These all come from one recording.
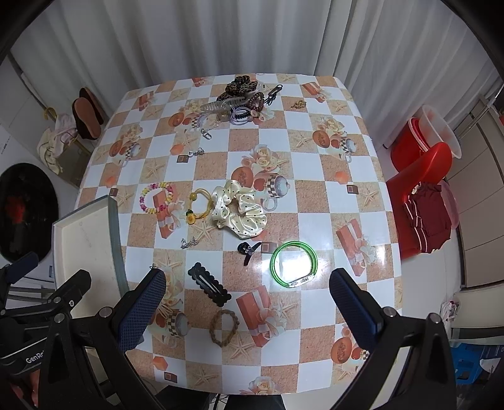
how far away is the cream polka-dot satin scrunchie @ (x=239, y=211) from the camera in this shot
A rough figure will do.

0.32 meters or so.

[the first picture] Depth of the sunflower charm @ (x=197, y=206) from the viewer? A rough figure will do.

0.34 meters or so.

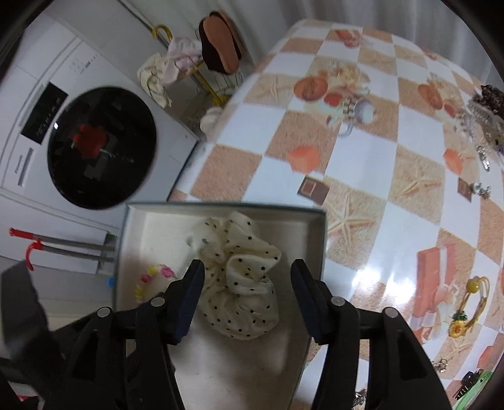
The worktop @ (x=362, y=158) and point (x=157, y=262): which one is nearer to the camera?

the worktop @ (x=362, y=158)

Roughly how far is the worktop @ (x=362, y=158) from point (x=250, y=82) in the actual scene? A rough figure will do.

It comes to 0.18 meters.

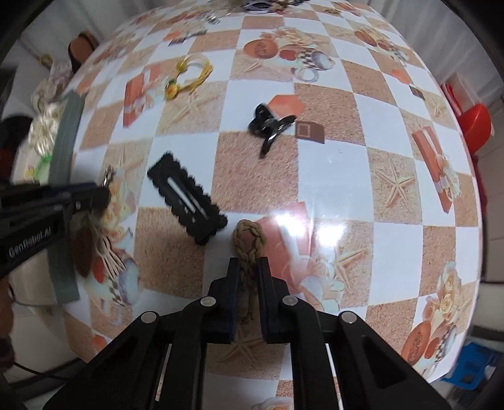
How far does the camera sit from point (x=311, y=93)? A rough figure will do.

Around 0.15 meters.

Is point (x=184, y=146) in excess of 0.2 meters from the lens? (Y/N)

N

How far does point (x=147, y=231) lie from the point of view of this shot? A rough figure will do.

I'd estimate 0.14 meters.

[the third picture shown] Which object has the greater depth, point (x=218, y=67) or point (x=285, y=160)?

Point (x=218, y=67) sits farther back.

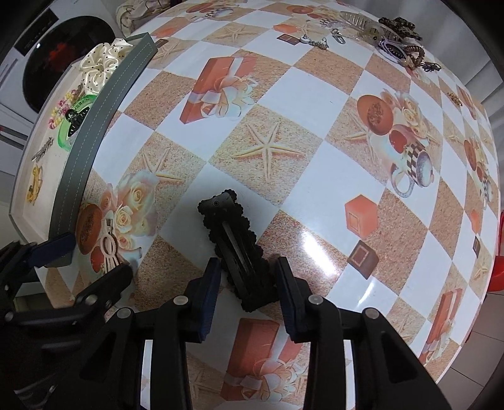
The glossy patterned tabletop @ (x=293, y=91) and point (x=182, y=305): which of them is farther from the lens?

Looks like the glossy patterned tabletop @ (x=293, y=91).

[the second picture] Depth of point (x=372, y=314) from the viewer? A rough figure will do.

0.07 meters, roughly.

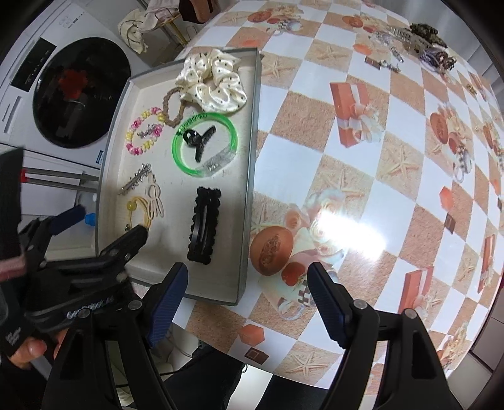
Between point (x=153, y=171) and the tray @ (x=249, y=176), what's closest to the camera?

The tray @ (x=249, y=176), I think.

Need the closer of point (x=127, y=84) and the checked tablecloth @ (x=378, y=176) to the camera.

the checked tablecloth @ (x=378, y=176)

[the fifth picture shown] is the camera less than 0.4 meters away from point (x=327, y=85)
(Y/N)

Y

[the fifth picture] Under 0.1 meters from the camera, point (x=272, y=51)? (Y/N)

N

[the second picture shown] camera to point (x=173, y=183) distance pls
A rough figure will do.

Depth: 0.96 meters.

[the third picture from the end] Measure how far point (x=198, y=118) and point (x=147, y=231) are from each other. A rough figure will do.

Straight line: 0.11 meters.

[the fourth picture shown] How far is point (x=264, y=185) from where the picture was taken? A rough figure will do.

Approximately 0.14 meters.

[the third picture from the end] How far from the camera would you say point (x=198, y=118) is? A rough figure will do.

Maybe 0.16 meters.

